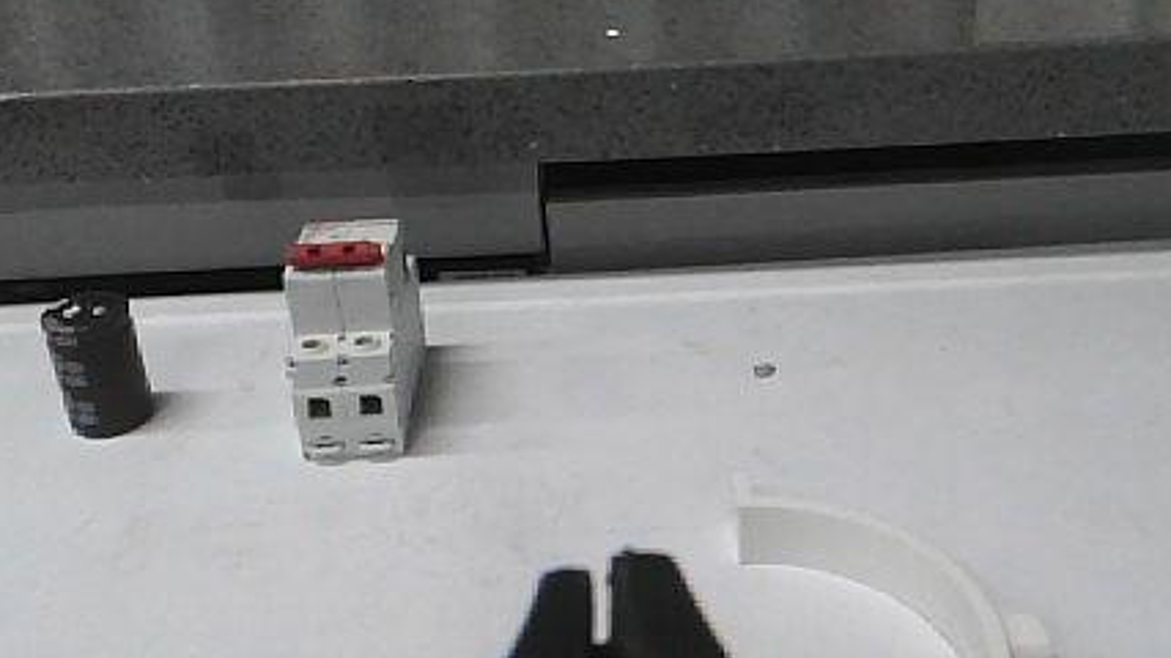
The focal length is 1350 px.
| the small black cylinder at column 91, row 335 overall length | 52 millimetres |
